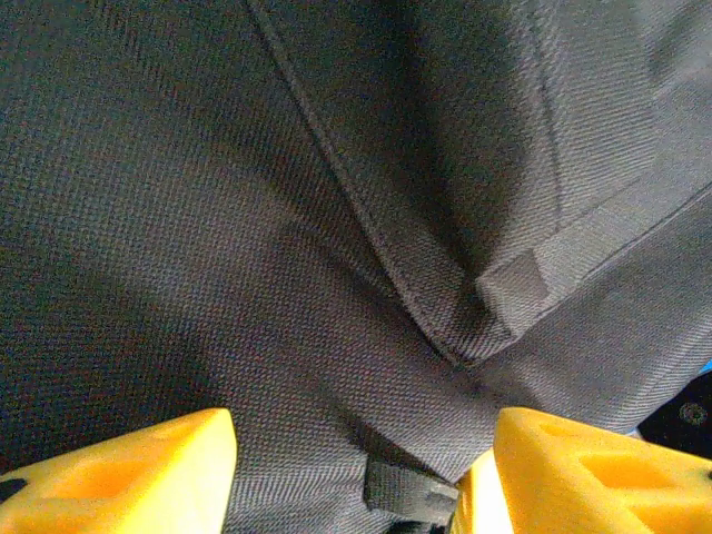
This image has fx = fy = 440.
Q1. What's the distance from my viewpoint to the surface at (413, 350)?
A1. 10.7 cm

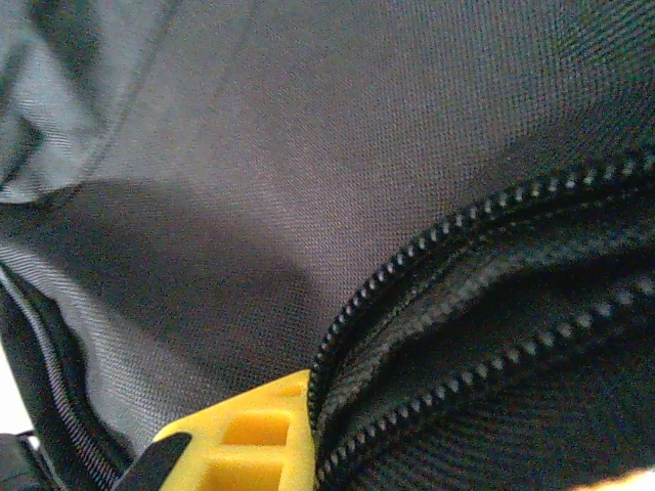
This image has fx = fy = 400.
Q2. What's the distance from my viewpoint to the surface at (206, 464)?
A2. 5.8 cm

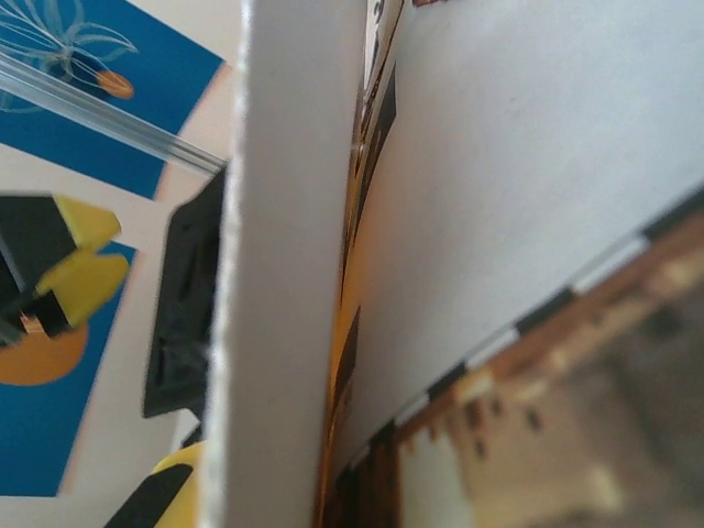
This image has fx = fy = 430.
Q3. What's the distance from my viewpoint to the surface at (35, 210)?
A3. 24.3 cm

